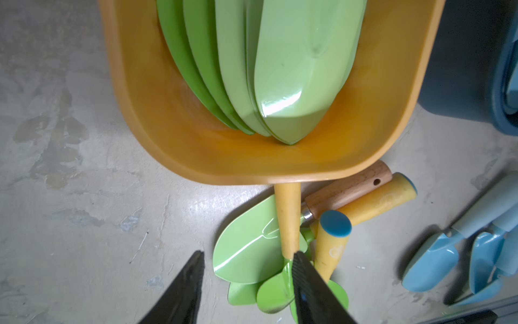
From the fingertips, the distance to the blue end cap at pixel x=335, y=223 comes to 9 cm.
Taken left-right from the claw, the yellow plastic bin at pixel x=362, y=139 is located 7 cm to the right.
From the lens, the yellow plastic bin is about 13 cm away.
For the arm to point straight at the yellow plastic bin, its up/down shift in the gripper's own frame is 4 cm up.
